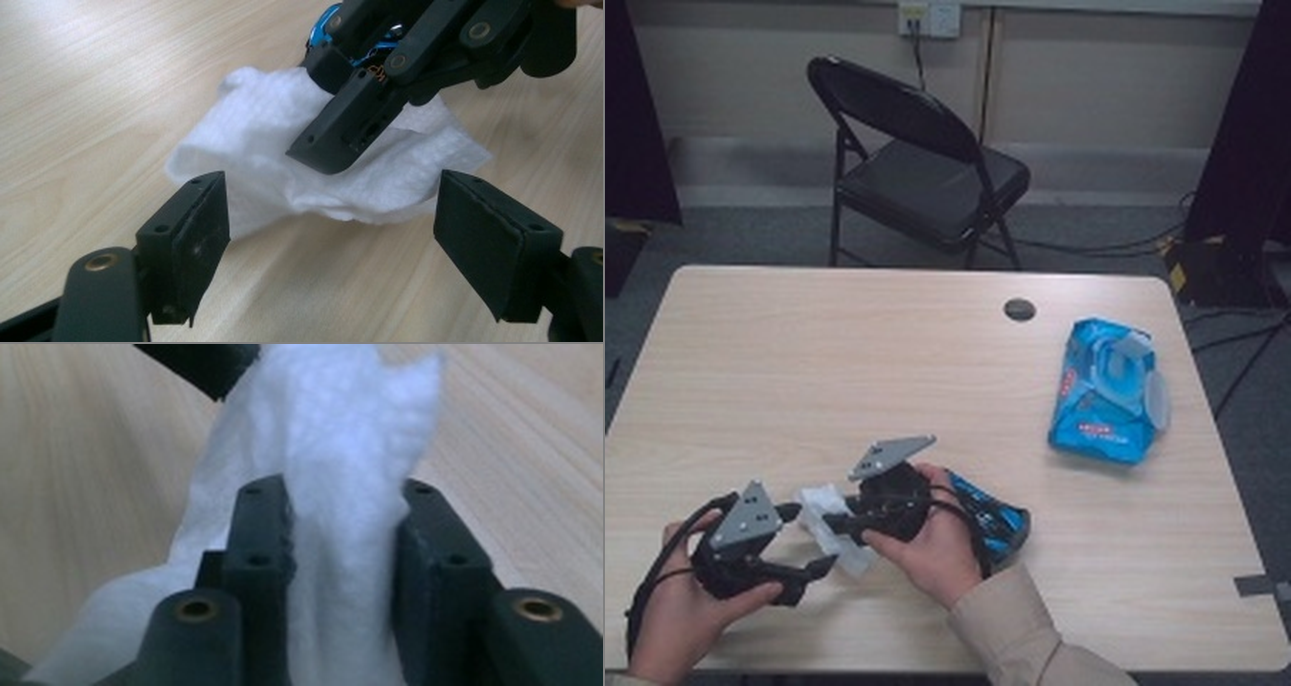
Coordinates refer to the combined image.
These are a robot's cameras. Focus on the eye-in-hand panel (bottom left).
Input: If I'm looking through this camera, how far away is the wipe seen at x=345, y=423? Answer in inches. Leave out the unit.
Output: 3.2
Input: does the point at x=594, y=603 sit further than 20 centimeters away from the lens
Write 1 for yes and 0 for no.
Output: 0
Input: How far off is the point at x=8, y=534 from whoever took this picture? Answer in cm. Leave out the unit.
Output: 17.2
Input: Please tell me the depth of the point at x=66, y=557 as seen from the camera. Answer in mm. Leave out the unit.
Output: 164
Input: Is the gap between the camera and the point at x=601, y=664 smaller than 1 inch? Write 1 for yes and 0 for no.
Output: 0
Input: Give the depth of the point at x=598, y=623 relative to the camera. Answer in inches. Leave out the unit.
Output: 5.1
